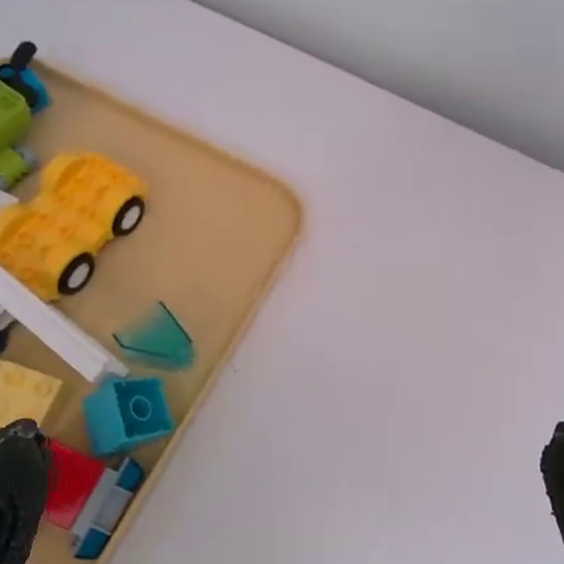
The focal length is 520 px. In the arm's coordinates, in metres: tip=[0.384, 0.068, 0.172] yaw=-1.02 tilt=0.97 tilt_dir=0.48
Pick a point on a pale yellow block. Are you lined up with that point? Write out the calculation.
Pale yellow block: pixel (13, 393)
Where the gripper would land if lowered vertically: (254, 514)
Offset right in the image ≈ -0.129 m
Offset up in the image ≈ 0.054 m
Image right, in the arm's axes = (cos(yaw), sin(yaw)) = (cos(-1.02), sin(-1.02)) = (0.523, -0.852)
Image up, in the arm's axes = (-sin(yaw), cos(yaw)) = (0.852, 0.523)
Move = offset right · image right + offset up · image up = -0.129 · (0.523, -0.852) + 0.054 · (0.852, 0.523) = (-0.021, 0.138) m
New position = tip + move = (0.384, 0.068) + (-0.021, 0.138) = (0.363, 0.206) m
Distance to move = √((-0.021)² + 0.138²) = 0.140 m
Lined up (within 0.02 m)? 0.140 ≥ 0.02, so no
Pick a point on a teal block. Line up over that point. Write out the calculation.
Teal block: pixel (127, 413)
Where the gripper would land if lowered vertically: (254, 514)
Offset right in the image ≈ -0.068 m
Offset up in the image ≈ 0.045 m
Image right, in the arm's axes = (cos(yaw), sin(yaw)) = (cos(-1.02), sin(-1.02)) = (0.523, -0.852)
Image up, in the arm's axes = (-sin(yaw), cos(yaw)) = (0.852, 0.523)
Move = offset right · image right + offset up · image up = -0.068 · (0.523, -0.852) + 0.045 · (0.852, 0.523) = (0.003, 0.081) m
New position = tip + move = (0.384, 0.068) + (0.003, 0.081) = (0.387, 0.149) m
Distance to move = √(0.003² + 0.081²) = 0.081 m
Lined up before moving (within 0.02 m)? 0.081 ≥ 0.02, so no
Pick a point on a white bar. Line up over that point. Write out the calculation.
White bar: pixel (44, 317)
Where the gripper would land if lowered vertically: (254, 514)
Offset right in the image ≈ -0.112 m
Offset up in the image ≈ 0.087 m
Image right, in the arm's axes = (cos(yaw), sin(yaw)) = (cos(-1.02), sin(-1.02)) = (0.523, -0.852)
Image up, in the arm's axes = (-sin(yaw), cos(yaw)) = (0.852, 0.523)
Move = offset right · image right + offset up · image up = -0.112 · (0.523, -0.852) + 0.087 · (0.852, 0.523) = (0.016, 0.141) m
New position = tip + move = (0.384, 0.068) + (0.016, 0.141) = (0.400, 0.209) m
Distance to move = √(0.016² + 0.141²) = 0.142 m
Lined up before moving (within 0.02 m)? 0.142 ≥ 0.02, so no
